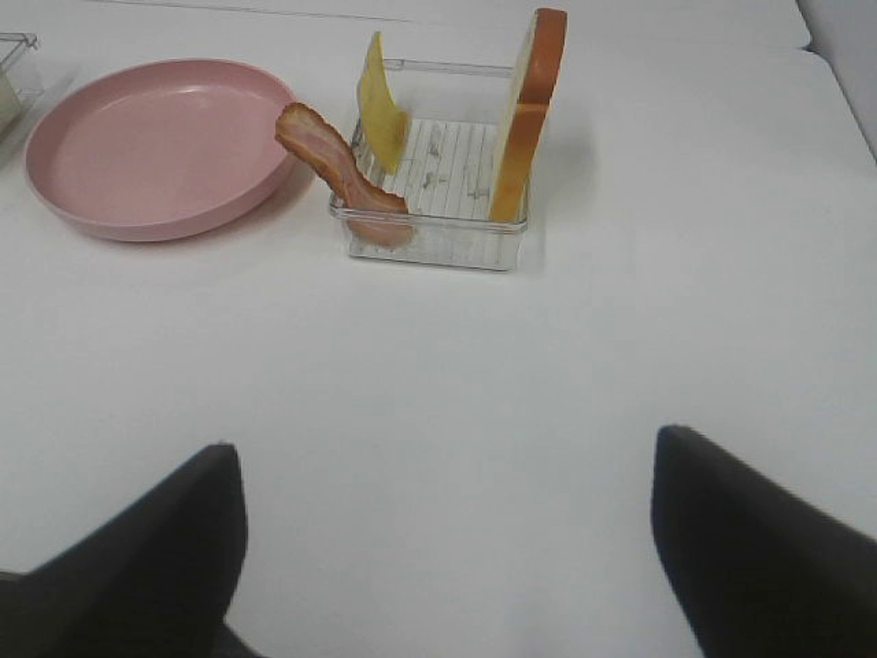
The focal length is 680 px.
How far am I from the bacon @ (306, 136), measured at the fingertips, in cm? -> 36.6
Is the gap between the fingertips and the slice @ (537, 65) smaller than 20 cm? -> no
